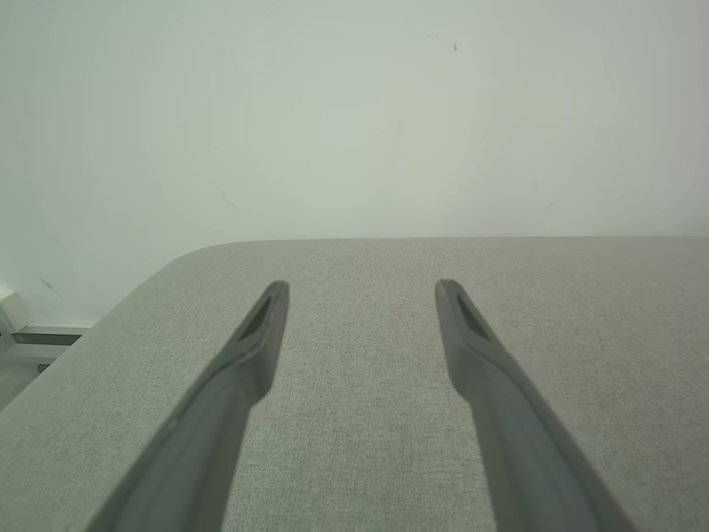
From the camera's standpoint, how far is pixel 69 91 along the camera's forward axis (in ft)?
2.029

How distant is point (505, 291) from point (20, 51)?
2.810 ft

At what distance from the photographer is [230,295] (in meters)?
0.385

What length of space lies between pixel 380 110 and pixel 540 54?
0.856 ft

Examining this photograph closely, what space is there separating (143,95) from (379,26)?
41.0cm

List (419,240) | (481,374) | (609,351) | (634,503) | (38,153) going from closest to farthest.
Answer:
(481,374)
(634,503)
(609,351)
(419,240)
(38,153)

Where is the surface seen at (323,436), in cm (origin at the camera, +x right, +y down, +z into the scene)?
(-2.0, 11.1, 22.7)

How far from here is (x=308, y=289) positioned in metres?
0.379

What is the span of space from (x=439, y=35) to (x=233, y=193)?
17.21 inches

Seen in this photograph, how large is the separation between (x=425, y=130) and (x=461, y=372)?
0.598 metres

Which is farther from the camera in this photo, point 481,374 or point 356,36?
point 356,36

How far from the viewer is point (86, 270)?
769 millimetres

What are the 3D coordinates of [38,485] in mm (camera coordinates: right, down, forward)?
(-200, 138, 210)

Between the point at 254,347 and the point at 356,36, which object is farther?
the point at 356,36

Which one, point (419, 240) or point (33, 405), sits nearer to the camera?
point (33, 405)

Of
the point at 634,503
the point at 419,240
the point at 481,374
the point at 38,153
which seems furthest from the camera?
the point at 38,153

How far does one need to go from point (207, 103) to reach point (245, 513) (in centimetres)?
62.5

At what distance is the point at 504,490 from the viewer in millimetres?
62

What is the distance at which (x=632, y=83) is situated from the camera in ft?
1.839

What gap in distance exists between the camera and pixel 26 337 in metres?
0.775

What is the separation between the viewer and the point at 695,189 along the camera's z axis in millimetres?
615

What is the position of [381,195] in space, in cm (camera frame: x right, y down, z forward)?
(5.0, -13.0, 66.7)

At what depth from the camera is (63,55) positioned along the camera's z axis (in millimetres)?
595
